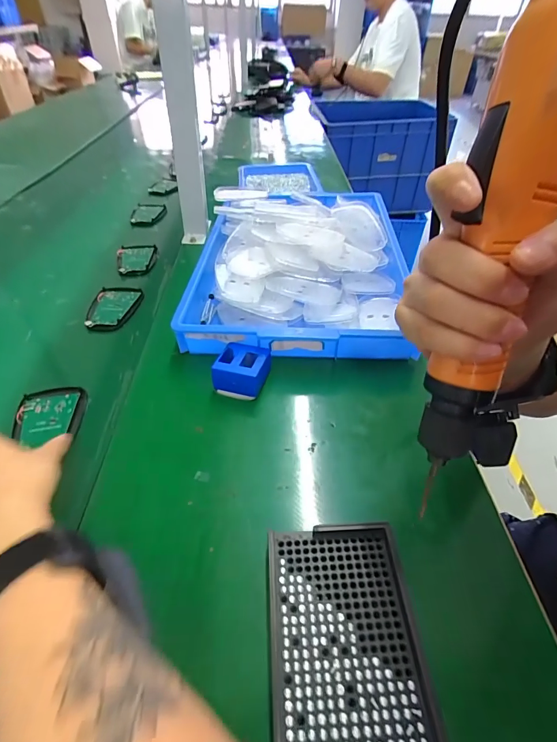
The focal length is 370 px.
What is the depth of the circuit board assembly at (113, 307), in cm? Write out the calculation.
Edge pixels: (85, 327), (142, 291)
Physical span ≈ 9.4 cm
Span in the image = √((142 - 85)² + (327 - 291)²) = 67 px
Distance = focal length · physical span / span in the image = 370 · 9.4 / 67 = 51.9 cm
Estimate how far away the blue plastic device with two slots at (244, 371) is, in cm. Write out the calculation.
Edge pixels: (211, 370), (270, 370)
Physical span ≈ 6.4 cm
Span in the image = 270 - 211 = 59 px
Distance = focal length · physical span / span in the image = 370 · 6.4 / 59 = 40.1 cm
